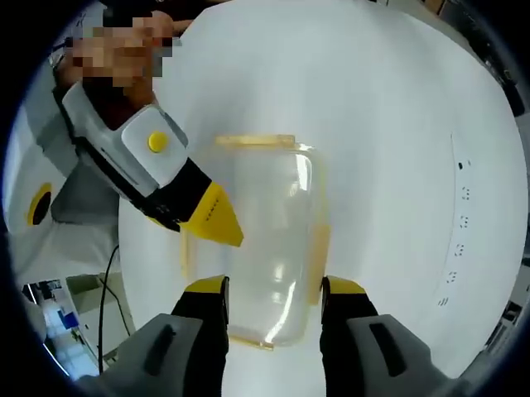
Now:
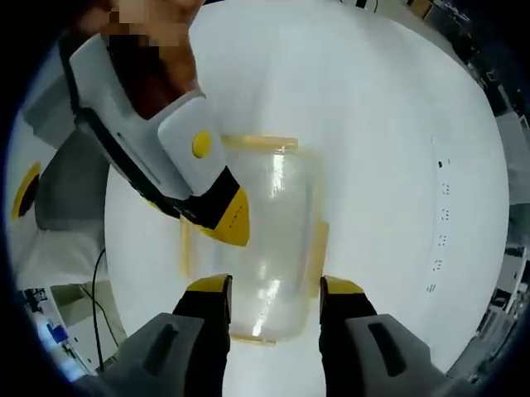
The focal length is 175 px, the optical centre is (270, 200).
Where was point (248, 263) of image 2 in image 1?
[247, 265]
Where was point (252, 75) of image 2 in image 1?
[249, 74]
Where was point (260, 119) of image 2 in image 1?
[257, 117]
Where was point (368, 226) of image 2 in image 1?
[375, 227]
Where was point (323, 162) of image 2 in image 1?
[324, 158]
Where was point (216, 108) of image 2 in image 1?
[214, 109]
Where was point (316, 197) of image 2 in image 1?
[317, 196]
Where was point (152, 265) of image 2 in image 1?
[158, 264]
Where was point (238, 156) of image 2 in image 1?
[233, 156]
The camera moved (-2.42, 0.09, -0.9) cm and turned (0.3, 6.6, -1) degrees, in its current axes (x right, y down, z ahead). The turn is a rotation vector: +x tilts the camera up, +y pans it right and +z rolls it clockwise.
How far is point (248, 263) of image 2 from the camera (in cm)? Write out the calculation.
Same point in image 1: (247, 265)
Lens distortion: small
Without the rotation = (247, 265) rotated by (-0.3, -6.6, 1) degrees = (225, 267)
Disparity in x = 225 − 248 = -23 px
Pixels from centre = 225 − 270 = -45 px
Depth = (focal length × move right − pixels from centre × move ahead) / disparity = (175 × (-2.42) − (-45) × (-0.9)) / (-23) = (-423.5 − 40.5) / (-23) = -464 / (-23) = 20.2 cm
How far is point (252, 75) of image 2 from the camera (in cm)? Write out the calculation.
Same point in image 1: (249, 74)
Lens distortion: too large to triangulate
Depth ≈ 21.2 cm
